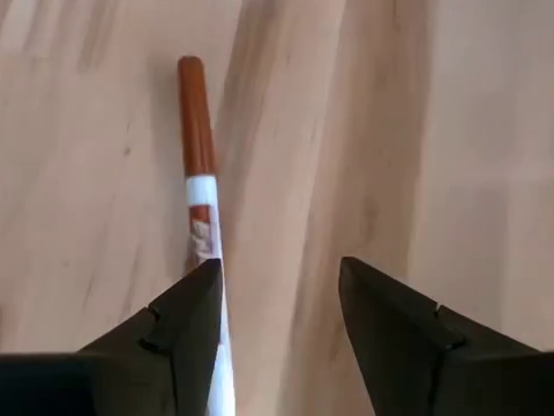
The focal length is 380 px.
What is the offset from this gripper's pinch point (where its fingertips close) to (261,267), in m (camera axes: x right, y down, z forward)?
(-0.008, 0.003, 0.030)

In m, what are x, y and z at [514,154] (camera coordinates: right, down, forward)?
(0.103, -0.023, 0.171)

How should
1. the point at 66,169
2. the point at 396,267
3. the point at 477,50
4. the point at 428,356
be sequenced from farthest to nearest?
the point at 477,50 > the point at 396,267 > the point at 66,169 > the point at 428,356

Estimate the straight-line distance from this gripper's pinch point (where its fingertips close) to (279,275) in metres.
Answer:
0.032

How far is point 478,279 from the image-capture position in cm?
15.8

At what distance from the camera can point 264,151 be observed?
0.478ft

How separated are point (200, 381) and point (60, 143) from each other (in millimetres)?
101

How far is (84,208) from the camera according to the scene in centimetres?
12.8

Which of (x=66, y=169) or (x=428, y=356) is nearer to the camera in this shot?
(x=428, y=356)

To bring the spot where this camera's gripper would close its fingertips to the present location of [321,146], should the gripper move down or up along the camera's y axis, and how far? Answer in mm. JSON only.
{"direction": "up", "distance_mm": 43}

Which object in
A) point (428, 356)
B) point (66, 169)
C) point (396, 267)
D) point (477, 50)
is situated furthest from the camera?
point (477, 50)

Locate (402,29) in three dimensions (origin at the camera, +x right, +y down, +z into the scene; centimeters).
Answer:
(5.4, -7.8, 16.7)

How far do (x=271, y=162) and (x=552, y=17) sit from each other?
0.155m

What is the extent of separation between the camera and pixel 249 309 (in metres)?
0.136

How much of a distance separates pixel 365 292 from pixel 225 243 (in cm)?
6.4

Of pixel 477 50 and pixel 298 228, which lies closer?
pixel 298 228

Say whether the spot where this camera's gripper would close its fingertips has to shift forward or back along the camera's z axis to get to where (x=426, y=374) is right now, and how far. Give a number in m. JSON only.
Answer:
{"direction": "back", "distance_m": 0.045}

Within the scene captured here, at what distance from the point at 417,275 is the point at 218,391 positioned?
0.287 ft

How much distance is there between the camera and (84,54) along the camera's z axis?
13.5 centimetres

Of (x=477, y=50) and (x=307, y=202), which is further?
(x=477, y=50)

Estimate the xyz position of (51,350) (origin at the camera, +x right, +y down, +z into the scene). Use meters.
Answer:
(-0.076, 0.048, 0.119)

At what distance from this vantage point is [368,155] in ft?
0.510

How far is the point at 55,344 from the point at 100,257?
3.2cm

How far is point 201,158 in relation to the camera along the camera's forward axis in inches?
5.00

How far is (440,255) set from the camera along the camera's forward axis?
156 mm

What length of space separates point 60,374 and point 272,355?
0.111 m

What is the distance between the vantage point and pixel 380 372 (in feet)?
0.266
